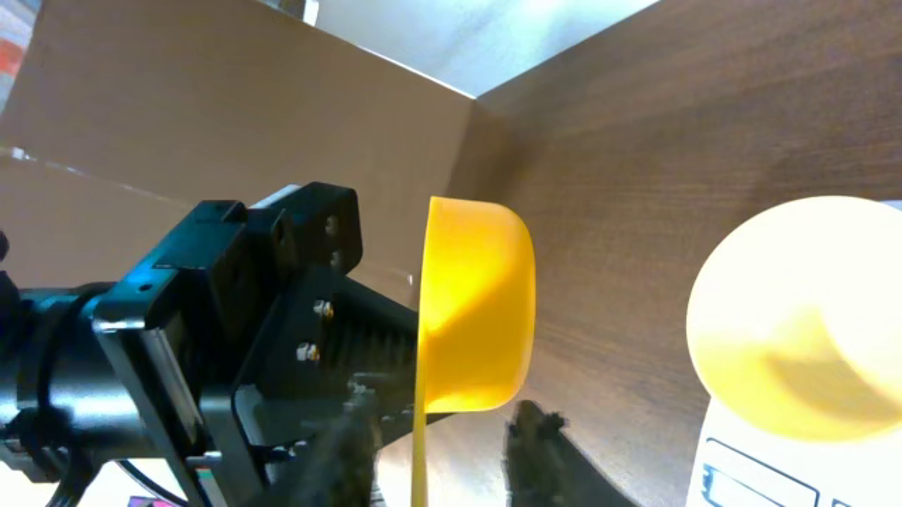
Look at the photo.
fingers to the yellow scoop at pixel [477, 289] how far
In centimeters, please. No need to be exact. 4
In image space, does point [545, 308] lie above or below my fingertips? above
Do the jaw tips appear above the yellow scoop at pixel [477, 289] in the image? no
